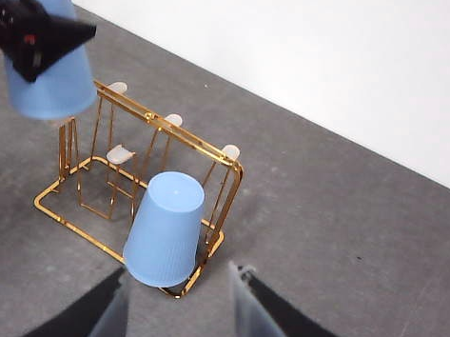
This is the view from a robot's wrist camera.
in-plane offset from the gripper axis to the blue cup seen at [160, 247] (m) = 0.028 left, 0.129 down
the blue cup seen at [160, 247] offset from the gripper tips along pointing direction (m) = 0.270
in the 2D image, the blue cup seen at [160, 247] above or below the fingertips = above
